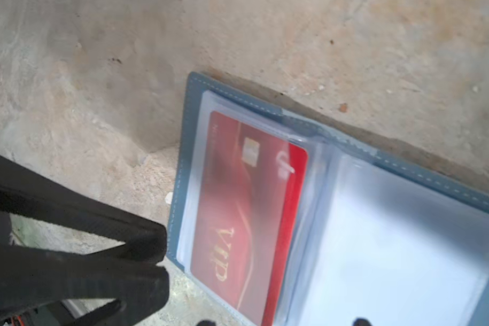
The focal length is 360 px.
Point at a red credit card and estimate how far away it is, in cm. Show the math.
Location: (253, 172)
Edges: (225, 300), (260, 130)
Span in the image = √((260 − 225)² + (300 − 130)²) = 174 px
Real span ≈ 8.5 cm
Distance from the camera = focal length × real span / span in the image = 360 × 8.5 / 174 = 17.6 cm
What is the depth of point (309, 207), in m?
0.151
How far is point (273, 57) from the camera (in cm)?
15.9
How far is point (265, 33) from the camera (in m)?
0.160
